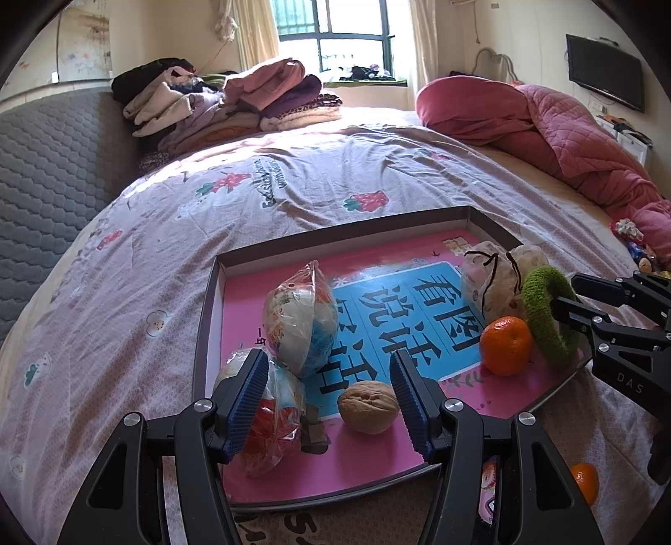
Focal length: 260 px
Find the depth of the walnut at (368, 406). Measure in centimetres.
12.5 cm
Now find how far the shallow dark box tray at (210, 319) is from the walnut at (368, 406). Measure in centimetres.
14.2 cm
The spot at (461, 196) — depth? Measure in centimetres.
35.8 cm
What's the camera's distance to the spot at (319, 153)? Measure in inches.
20.9 in
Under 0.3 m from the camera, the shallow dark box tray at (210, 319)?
yes
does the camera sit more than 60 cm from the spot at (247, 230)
no
